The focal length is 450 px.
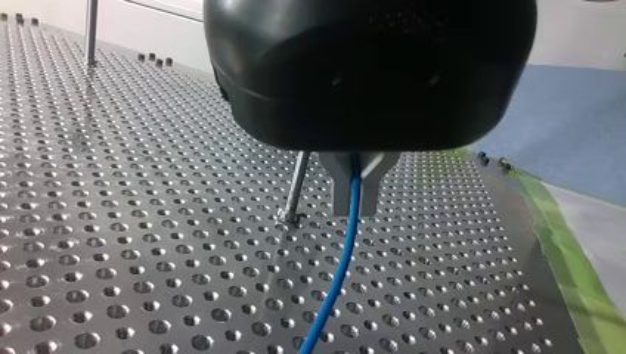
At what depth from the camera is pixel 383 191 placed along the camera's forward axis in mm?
423

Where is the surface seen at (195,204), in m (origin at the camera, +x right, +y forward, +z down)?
(-0.084, 0.307, 0.009)

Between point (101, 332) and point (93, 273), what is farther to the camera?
point (93, 273)

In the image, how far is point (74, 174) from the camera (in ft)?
1.003

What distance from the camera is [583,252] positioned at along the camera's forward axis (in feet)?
1.345

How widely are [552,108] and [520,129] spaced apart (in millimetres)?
100

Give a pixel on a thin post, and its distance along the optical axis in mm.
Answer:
(296, 183), 312 mm

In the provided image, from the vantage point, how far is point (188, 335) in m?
0.196

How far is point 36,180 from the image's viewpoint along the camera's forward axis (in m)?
0.283

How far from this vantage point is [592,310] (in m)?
0.311

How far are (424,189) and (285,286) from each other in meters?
0.250

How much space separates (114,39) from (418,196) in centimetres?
104.4

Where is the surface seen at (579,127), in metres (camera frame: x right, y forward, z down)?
(0.511, 0.880, -0.124)

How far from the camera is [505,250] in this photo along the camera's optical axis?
36.9 centimetres

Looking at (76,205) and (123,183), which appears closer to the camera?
(76,205)

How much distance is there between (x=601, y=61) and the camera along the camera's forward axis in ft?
3.708

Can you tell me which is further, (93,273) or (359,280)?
(359,280)

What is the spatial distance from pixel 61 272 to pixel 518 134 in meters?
0.860

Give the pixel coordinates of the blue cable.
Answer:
[340,266]
